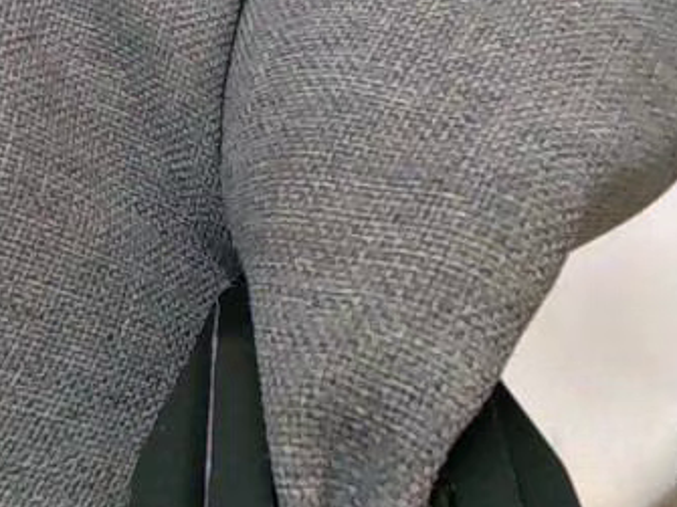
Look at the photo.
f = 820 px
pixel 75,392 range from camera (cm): 9
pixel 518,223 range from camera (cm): 8
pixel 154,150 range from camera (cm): 10
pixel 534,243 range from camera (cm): 8
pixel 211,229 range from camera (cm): 11
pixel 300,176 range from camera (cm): 8
